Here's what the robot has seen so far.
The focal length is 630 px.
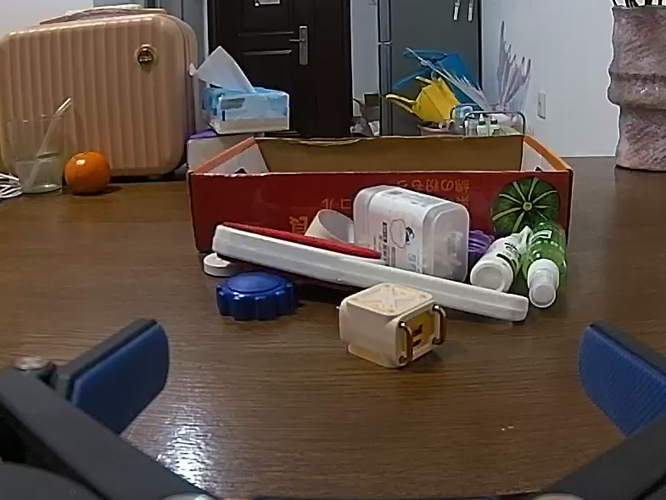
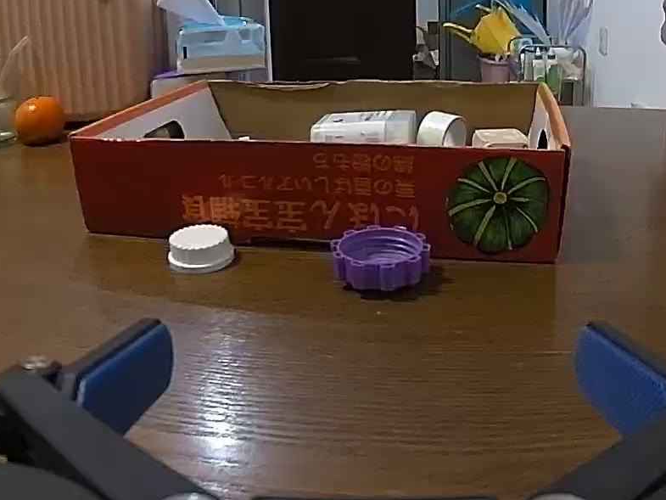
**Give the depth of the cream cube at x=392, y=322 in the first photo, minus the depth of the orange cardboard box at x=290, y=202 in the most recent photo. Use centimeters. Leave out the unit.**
-5.1

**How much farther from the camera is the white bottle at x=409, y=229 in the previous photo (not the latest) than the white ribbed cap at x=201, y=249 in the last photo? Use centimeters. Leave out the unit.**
7.7

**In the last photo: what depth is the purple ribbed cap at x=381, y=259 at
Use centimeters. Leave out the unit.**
32.8

